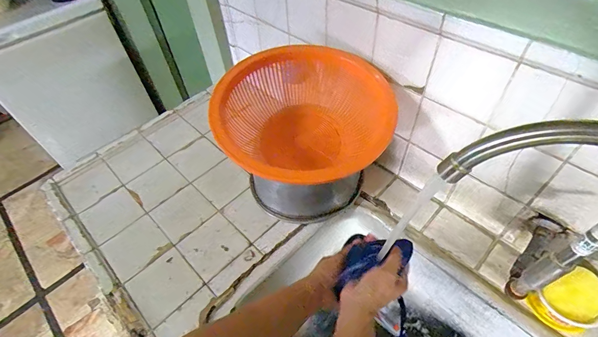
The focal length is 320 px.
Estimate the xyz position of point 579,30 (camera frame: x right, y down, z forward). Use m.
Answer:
(0.315, -0.154, 0.363)

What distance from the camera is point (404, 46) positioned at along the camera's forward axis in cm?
52.3

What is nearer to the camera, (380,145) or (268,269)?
(380,145)

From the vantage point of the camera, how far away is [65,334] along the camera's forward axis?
4.309 ft

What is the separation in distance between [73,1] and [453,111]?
4.921 feet

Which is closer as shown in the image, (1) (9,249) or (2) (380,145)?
(2) (380,145)

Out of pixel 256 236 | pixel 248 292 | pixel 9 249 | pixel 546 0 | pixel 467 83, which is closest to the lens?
pixel 546 0

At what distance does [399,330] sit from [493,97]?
36.8 centimetres

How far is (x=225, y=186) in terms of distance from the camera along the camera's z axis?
71.8 centimetres

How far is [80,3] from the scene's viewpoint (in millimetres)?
1315

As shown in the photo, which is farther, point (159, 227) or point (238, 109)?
point (159, 227)

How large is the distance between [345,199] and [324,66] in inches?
10.88

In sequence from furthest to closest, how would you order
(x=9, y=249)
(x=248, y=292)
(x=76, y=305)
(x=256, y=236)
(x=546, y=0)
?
(x=9, y=249) → (x=76, y=305) → (x=256, y=236) → (x=248, y=292) → (x=546, y=0)

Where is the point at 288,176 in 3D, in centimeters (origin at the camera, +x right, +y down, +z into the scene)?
(-1.5, 1.1, 44.0)

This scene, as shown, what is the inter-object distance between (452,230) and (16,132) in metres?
2.617

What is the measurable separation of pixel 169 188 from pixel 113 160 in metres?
0.203

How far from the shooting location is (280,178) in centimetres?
43.9

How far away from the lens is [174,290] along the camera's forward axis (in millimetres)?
579

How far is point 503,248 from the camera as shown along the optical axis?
597 mm

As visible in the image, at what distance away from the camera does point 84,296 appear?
140.1 cm

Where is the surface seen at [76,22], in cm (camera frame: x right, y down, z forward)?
(-93.2, -61.2, 135.4)

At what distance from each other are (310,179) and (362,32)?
1.160ft

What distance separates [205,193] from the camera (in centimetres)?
71.8
